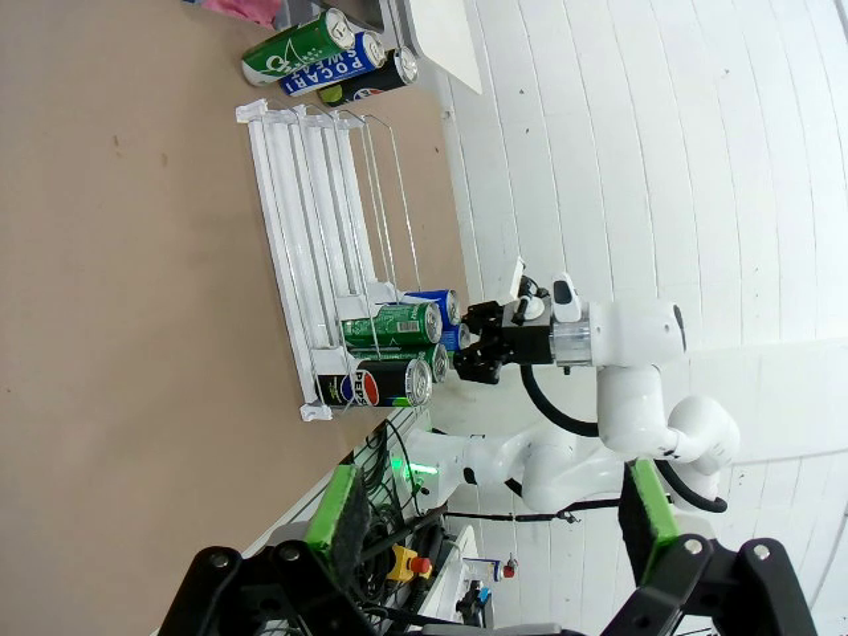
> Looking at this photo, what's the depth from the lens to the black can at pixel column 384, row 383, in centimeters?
Approximately 53.1 centimeters.
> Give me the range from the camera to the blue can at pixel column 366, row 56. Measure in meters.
Roughly 0.533 meters.
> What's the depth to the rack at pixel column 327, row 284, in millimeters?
Roughly 620 millimeters from the viewpoint.
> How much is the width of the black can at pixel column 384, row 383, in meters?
0.052 meters
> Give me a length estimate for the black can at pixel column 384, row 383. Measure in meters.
That's around 0.138 meters.
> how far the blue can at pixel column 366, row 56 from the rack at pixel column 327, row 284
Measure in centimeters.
Around 29.9 centimeters, point to point.
